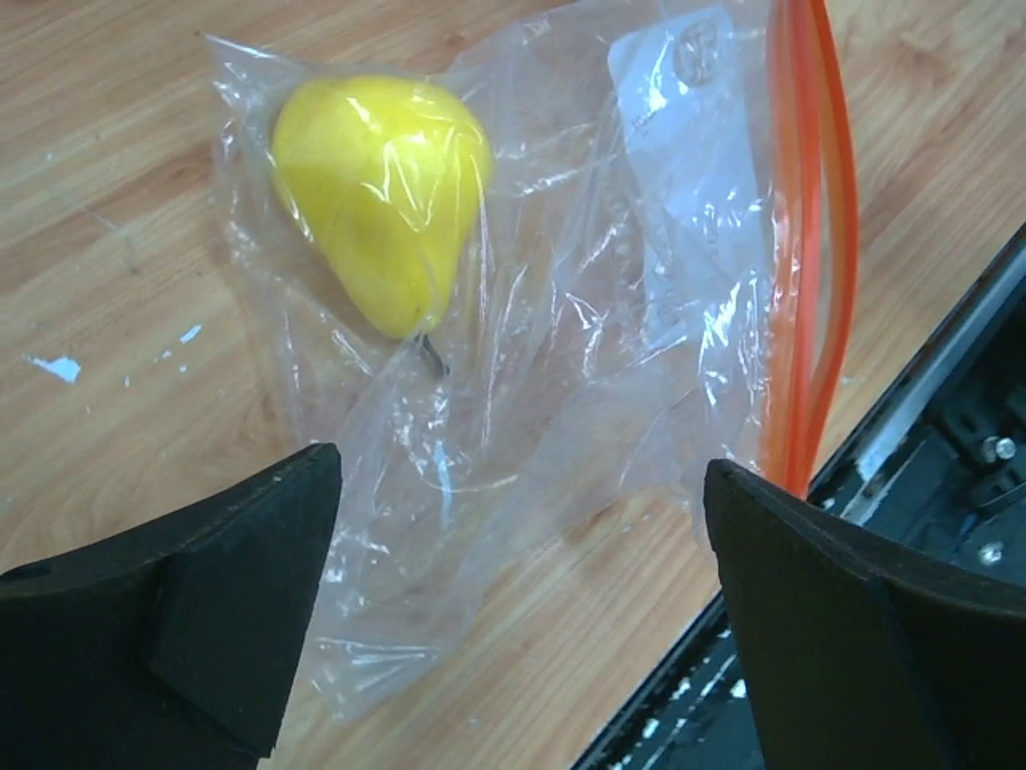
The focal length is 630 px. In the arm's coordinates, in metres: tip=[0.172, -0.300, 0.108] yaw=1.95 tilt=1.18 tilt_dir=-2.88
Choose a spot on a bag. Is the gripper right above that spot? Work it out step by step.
Bag: at (529, 263)
Going straight down, the gripper lands at: (452, 509)
Offset right in the picture: about 0.027 m
Offset up in the picture: about 0.106 m
Picture right, in the arm's axes = (cos(yaw), sin(yaw)) = (cos(1.95), sin(1.95)) = (-0.370, 0.929)
Picture up, in the arm's axes = (-sin(yaw), cos(yaw)) = (-0.929, -0.370)
Move = offset right * picture right + offset up * picture up = 0.027 * (-0.370, 0.929) + 0.106 * (-0.929, -0.370) = (-0.108, -0.014) m
Target = tip + move = (0.172, -0.300) + (-0.108, -0.014) = (0.064, -0.314) m
Distance to move = sqrt((-0.108)^2 + (-0.014)^2) = 0.109 m
Lined up (within 0.02 m)? 0.109 >= 0.02, so no
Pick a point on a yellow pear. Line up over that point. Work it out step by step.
Yellow pear: at (382, 159)
Going straight down, the gripper lands at: (452, 509)
Offset right in the picture: about -0.039 m
Offset up in the picture: about 0.099 m
Picture right, in the arm's axes = (cos(yaw), sin(yaw)) = (cos(1.95), sin(1.95)) = (-0.370, 0.929)
Picture up, in the arm's axes = (-sin(yaw), cos(yaw)) = (-0.929, -0.370)
Move = offset right * picture right + offset up * picture up = -0.039 * (-0.370, 0.929) + 0.099 * (-0.929, -0.370) = (-0.078, -0.073) m
Target = tip + move = (0.172, -0.300) + (-0.078, -0.073) = (0.094, -0.373) m
Distance to move = sqrt((-0.078)^2 + (-0.073)^2) = 0.107 m
Lined up already (within 0.02 m)? 0.107 >= 0.02, so no
